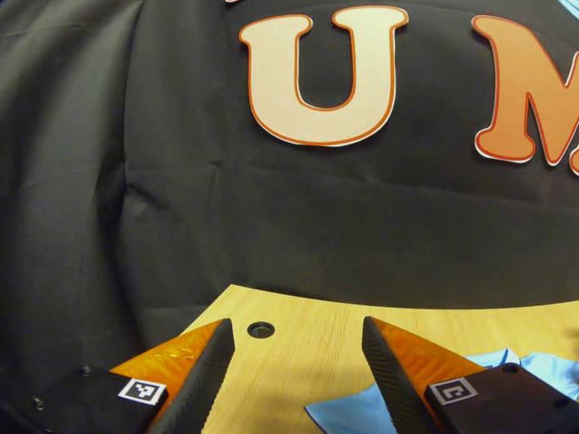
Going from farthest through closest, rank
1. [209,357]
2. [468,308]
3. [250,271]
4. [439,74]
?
[250,271]
[468,308]
[439,74]
[209,357]

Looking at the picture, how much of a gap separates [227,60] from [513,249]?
77.3cm

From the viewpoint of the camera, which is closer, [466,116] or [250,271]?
[466,116]

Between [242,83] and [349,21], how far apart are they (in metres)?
0.27

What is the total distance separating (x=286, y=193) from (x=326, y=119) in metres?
0.19

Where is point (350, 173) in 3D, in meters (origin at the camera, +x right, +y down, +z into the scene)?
(0.112, -0.091, 0.472)

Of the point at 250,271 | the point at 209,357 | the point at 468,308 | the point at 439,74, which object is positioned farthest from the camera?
the point at 250,271

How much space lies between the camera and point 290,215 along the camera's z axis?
0.56 metres

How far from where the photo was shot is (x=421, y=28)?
302mm

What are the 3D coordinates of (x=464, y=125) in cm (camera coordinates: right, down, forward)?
(28.7, -16.9, 34.4)

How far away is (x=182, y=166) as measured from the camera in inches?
22.37

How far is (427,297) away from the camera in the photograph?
0.51 m

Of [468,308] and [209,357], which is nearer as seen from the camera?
[209,357]

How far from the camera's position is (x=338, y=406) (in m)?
0.31

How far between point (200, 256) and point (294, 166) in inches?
13.67

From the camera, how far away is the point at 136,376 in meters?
0.08

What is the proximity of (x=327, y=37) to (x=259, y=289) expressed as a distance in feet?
2.23

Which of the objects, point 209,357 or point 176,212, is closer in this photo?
point 209,357

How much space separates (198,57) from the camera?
50.3 cm

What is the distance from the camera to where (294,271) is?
0.61 m

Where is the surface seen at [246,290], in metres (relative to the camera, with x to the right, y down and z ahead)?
(-0.113, 0.219, 0.667)

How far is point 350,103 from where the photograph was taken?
0.42m

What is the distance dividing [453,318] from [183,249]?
0.67m
